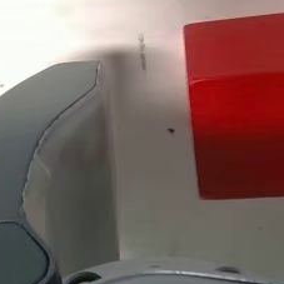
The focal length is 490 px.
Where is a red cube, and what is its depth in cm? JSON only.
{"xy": [269, 104], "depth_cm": 12.3}
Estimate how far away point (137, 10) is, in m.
0.156
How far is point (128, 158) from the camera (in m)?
0.186
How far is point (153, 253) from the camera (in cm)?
20.8
